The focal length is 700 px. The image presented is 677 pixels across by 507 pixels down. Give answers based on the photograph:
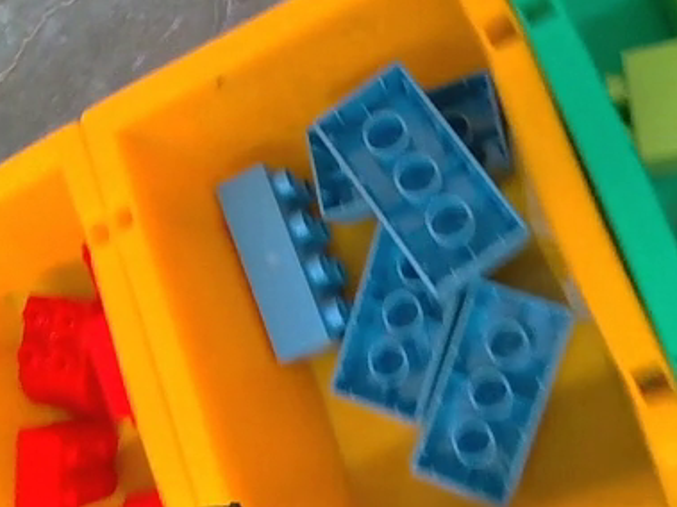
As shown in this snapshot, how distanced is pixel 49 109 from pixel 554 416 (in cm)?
24.5

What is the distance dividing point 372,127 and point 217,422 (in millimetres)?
94

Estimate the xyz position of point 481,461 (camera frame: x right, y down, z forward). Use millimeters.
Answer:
(43, 63, 207)

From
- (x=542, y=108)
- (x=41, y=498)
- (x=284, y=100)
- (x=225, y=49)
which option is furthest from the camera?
(x=41, y=498)

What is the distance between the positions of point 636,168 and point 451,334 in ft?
0.276

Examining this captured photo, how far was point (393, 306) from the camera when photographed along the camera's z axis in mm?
223

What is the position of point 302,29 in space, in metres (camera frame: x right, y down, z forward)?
(-0.009, -0.058, 0.185)

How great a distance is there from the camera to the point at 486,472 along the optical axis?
208 millimetres

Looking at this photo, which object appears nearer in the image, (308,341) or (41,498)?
(308,341)

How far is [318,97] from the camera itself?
21.9cm

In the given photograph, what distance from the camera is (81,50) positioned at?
0.309 meters

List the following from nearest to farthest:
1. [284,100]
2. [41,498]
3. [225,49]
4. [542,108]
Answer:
[542,108], [225,49], [284,100], [41,498]

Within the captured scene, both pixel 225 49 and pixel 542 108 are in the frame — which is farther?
pixel 225 49

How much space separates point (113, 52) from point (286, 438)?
184mm

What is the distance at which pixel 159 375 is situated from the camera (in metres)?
0.189

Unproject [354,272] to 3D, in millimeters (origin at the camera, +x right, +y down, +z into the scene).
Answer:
(6, 7, 248)

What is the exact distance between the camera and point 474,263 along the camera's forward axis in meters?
0.190

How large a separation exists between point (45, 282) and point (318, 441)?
130mm

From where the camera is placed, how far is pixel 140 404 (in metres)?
0.191

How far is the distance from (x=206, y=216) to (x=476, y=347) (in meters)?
0.095

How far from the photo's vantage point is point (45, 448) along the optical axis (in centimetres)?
25.8

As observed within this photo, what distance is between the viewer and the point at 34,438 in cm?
26.0

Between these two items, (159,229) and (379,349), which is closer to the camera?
(159,229)
